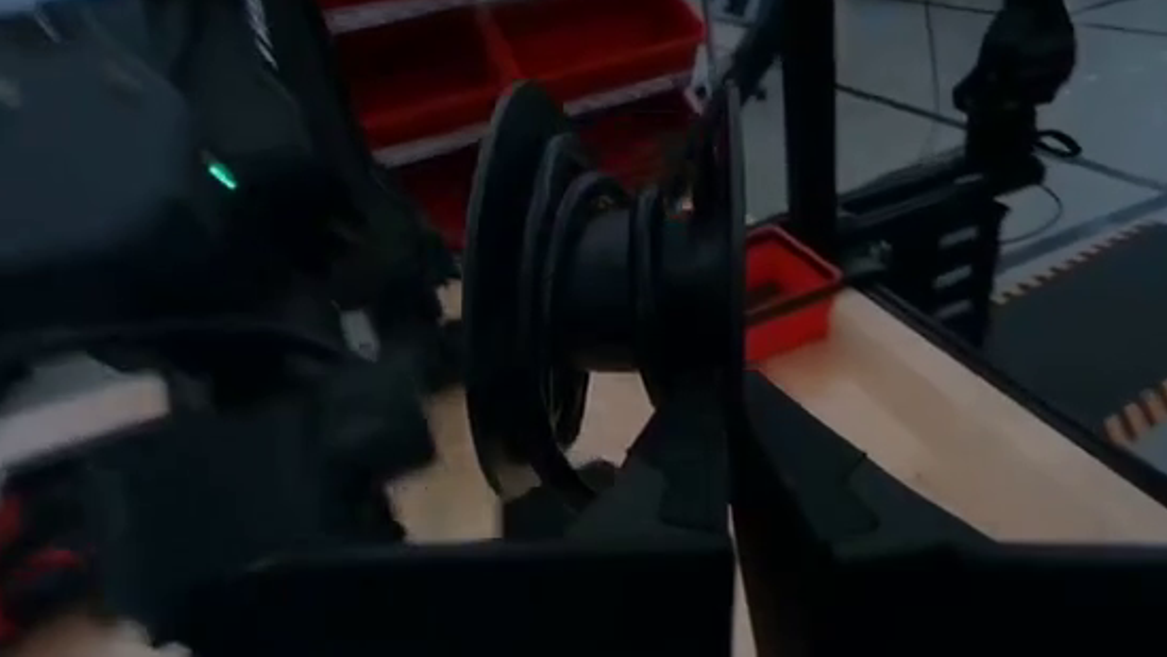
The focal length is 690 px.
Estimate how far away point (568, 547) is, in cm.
3.7
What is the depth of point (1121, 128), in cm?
272.6
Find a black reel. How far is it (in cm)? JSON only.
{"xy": [602, 266], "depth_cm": 11.5}
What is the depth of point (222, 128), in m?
0.26
